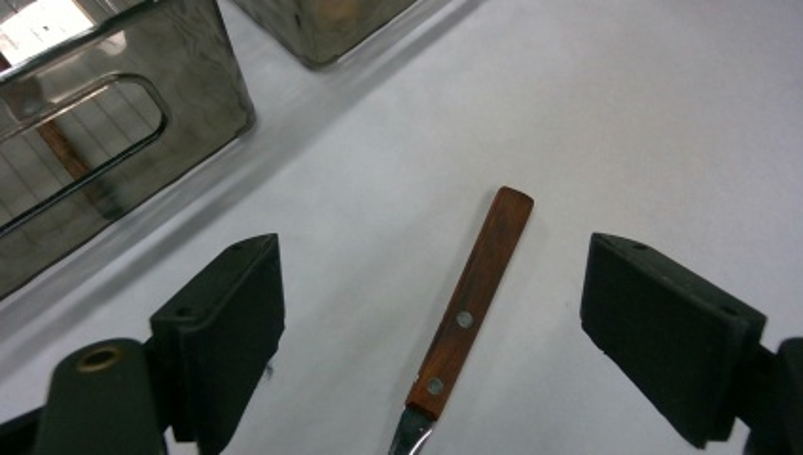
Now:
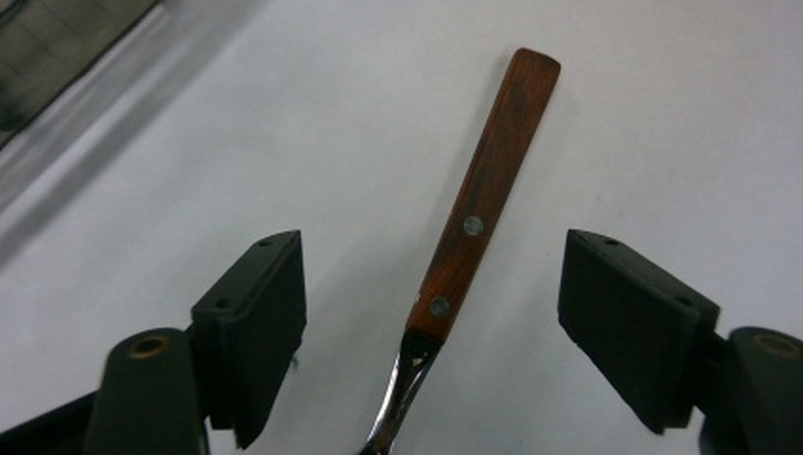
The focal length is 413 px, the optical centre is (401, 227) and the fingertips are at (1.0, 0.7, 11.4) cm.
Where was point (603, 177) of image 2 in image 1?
[570, 288]
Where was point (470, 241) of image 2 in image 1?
[462, 331]
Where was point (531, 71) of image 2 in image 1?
[511, 203]
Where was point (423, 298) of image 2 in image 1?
[421, 378]
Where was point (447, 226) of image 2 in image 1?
[444, 318]
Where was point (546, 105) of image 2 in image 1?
[523, 229]
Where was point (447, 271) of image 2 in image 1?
[442, 355]
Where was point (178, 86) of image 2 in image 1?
[242, 194]
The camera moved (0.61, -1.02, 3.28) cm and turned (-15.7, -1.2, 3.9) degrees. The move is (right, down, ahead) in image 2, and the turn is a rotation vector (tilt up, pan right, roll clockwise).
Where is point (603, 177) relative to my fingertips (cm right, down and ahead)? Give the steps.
Same point in image 1: (570, 288)
Lens distortion: small
With the camera's turn undone = (570, 288) rotated by (15.7, 1.2, -3.9) degrees = (580, 162)
Disparity in x = 580 - 603 = -23 px
Pixels from centre = 580 - 401 = 179 px
Depth = (focal length × move right - pixels from centre × move ahead) / disparity = (413 × 0.61 - 179 × 3.28) / (-23) = (251.93 - 587.12) / (-23) = -335.19 / (-23) = 14.6 cm
Right of the camera = (x - centre x) × depth / focal length = (603 - 401) × 14.6 / 413 = 7.1 cm
Down from the camera = (y - centre y) × depth / focal length = (177 - 227) × 14.6 / 413 = -1.8 cm
From the fingertips = (right, down, depth) - fingertips = (7.1, -1.8, 14.6) - (1.0, 0.7, 11.4) = (6.1, -2.5, 3.2) cm
Would the fingertips close on that exact spot? no
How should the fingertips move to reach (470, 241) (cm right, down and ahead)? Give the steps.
Same point in image 1: (462, 331)
Lens distortion: small
With the camera's turn undone = (462, 331) rotated by (15.7, 1.2, -3.9) degrees = (472, 211)
Disparity in y = 211 - 241 = -30 px
Pixels from centre = 211 - 227 = -16 px
Depth = (focal length × move down - pixels from centre × move ahead) / disparity = (413 × (-1.02) - (-16) × 3.28) / (-30) = (-421.26 - (-52.48)) / (-30) = -368.78 / (-30) = 12.3 cm
Right of the camera = (x - centre x) × depth / focal length = (470 - 401) × 12.3 / 413 = 2.1 cm
Down from the camera = (y - centre y) × depth / focal length = (241 - 227) × 12.3 / 413 = 0.4 cm
From the fingertips = (right, down, depth) - fingertips = (2.1, 0.4, 12.3) - (1.0, 0.7, 11.4) = (1.1, -0.3, 0.9) cm
Would the fingertips close on that exact spot? maybe
